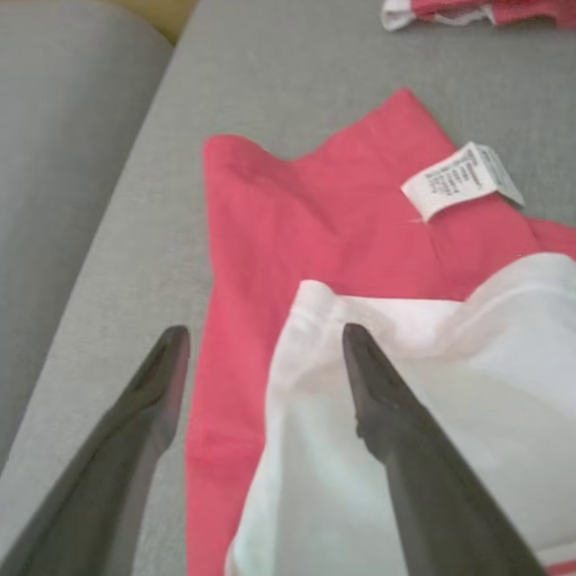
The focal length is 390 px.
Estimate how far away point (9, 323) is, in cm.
32.8
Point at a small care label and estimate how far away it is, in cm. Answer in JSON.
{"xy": [460, 181], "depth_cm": 19.0}
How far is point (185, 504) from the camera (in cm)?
19.1
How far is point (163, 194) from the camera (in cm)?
27.4
